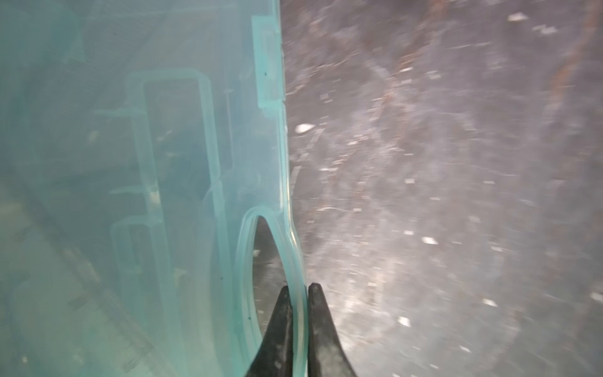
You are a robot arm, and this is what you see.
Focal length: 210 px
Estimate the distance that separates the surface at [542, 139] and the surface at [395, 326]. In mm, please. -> 151
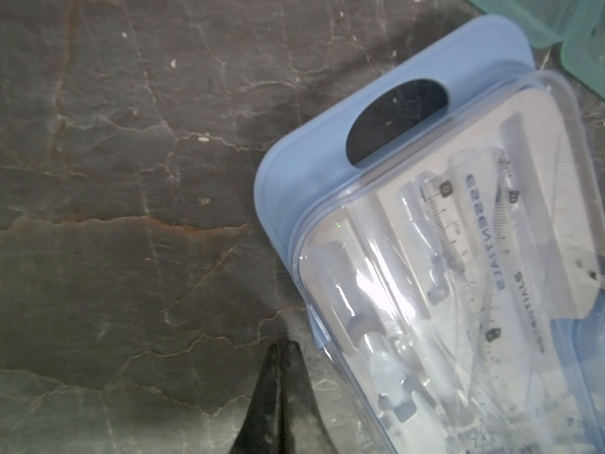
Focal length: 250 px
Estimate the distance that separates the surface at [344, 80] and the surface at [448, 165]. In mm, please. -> 42
